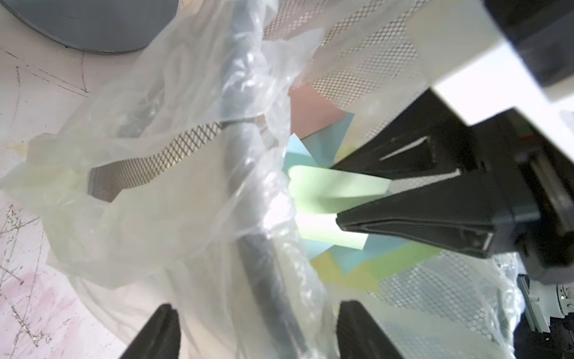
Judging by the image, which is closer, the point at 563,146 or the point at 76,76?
the point at 563,146

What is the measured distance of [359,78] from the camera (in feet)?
0.84

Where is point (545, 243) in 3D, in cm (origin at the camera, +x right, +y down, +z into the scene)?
(11.3, 2.5, 15.4)

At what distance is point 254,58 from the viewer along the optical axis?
3.21 inches

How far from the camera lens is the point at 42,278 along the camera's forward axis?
0.817 ft

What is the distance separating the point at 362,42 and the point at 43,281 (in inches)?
12.10

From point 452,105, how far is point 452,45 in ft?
0.06

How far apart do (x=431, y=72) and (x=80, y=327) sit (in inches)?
12.33

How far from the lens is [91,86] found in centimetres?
28.3

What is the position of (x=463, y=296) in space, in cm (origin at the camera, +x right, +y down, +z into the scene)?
(10.9, 6.7, 21.8)

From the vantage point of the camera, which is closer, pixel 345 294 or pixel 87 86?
pixel 345 294

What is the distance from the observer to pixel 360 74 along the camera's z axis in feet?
0.83

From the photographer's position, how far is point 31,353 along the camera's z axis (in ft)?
0.79

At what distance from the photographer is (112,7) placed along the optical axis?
0.960 ft

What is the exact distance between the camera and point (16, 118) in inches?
9.47

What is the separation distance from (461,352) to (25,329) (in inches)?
12.04

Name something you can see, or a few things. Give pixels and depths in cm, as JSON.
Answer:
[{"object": "curled green note", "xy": [326, 185], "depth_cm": 20.8}]

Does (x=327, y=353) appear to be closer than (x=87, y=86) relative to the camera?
Yes
